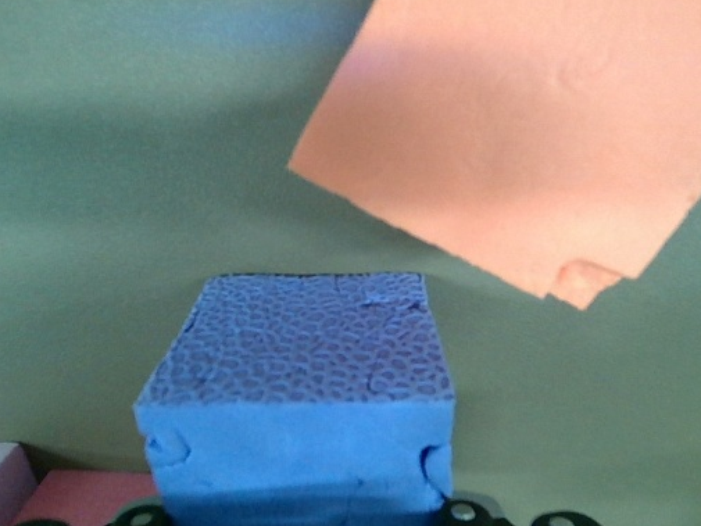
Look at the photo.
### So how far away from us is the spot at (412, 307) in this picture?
Close to 13.1 centimeters.

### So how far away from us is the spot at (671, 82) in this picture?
Close to 7.5 centimeters.

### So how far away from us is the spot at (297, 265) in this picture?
Close to 15.2 centimeters.

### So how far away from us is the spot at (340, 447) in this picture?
Close to 10.0 centimeters.

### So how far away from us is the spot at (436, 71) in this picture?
Close to 7.7 centimeters.

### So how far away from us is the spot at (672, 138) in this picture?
Close to 7.8 centimeters.

